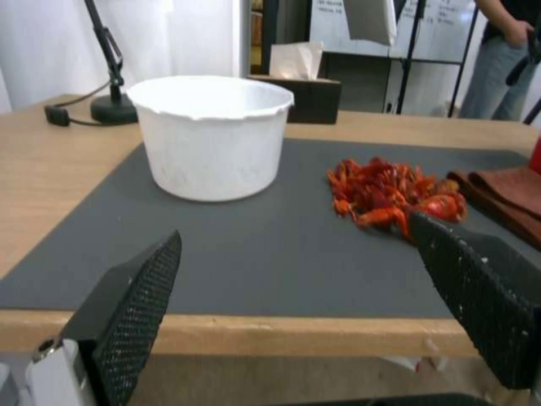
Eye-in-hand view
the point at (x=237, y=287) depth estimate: 0.245 meters
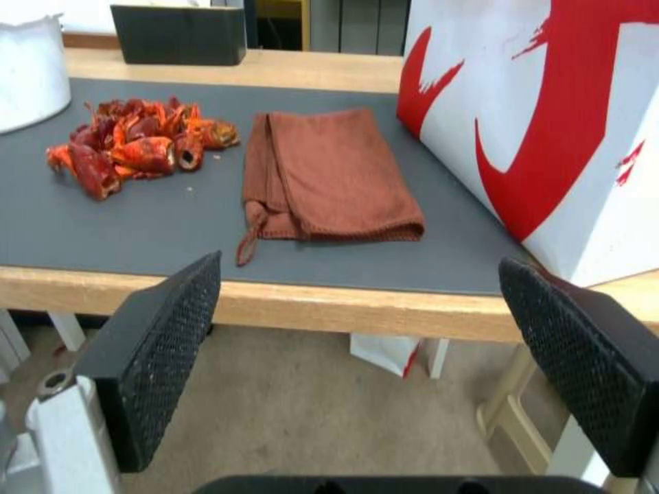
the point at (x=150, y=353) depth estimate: 0.076 meters
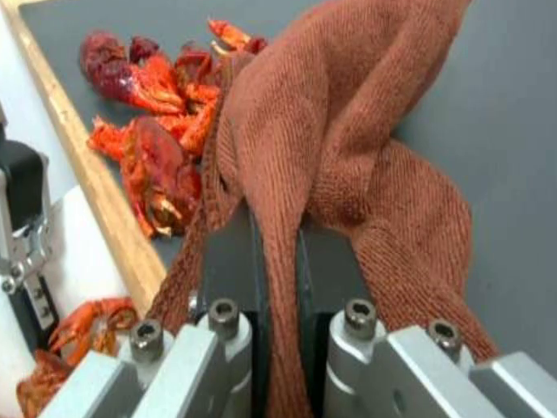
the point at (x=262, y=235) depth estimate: 0.116 meters
